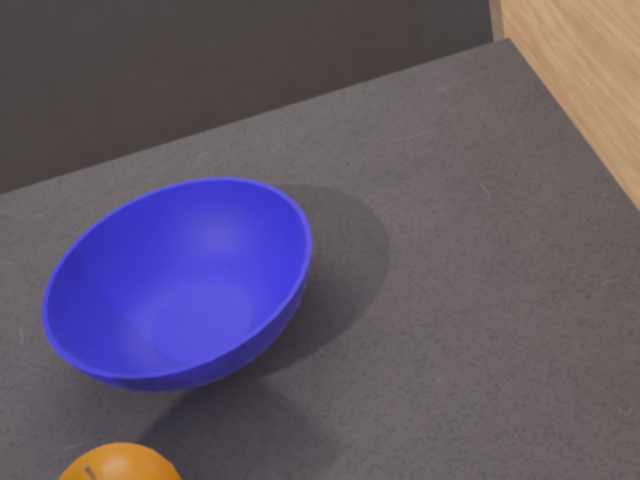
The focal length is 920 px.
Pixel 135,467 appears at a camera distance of 0.44 m.
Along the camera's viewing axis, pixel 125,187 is 0.71 m out.
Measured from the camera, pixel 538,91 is 0.68 m away.
